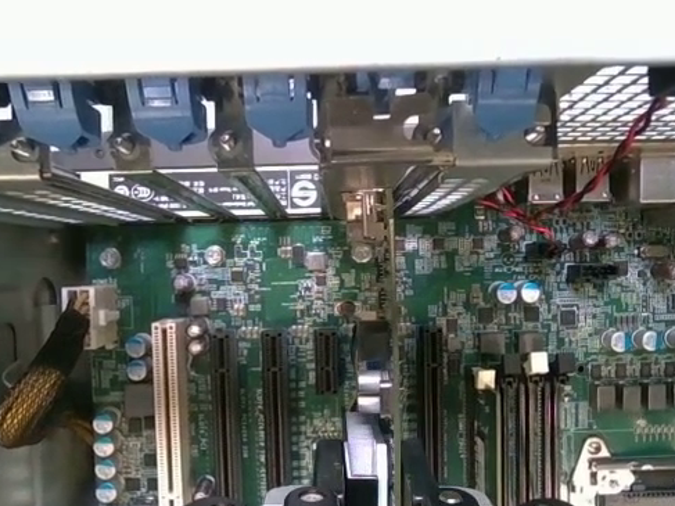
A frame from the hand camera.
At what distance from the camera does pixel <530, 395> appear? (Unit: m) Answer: 0.215
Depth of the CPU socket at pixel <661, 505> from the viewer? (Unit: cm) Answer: 21.6
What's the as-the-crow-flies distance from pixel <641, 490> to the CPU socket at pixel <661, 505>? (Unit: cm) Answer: 1.1
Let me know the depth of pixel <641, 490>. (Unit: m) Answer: 0.215
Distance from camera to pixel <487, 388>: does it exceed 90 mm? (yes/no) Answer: yes
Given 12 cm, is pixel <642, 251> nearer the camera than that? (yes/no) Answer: no
